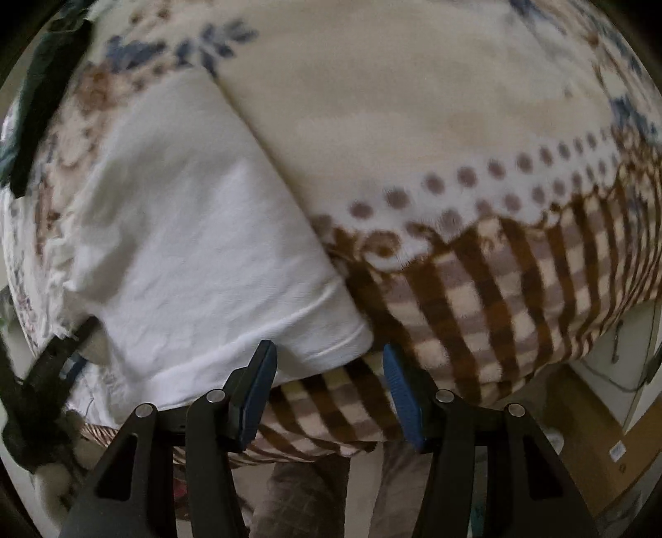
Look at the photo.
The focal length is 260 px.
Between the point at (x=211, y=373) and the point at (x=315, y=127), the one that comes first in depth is the point at (x=315, y=127).
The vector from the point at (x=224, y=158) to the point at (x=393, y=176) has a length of 7.6 centimetres.
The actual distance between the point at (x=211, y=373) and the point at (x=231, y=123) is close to 13.1 centimetres.
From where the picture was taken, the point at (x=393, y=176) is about 10.0 centimetres away.
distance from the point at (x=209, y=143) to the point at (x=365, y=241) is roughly 8.7 centimetres
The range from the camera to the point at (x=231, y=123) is 9.8 centimetres.
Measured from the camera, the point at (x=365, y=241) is 11.1 centimetres away.
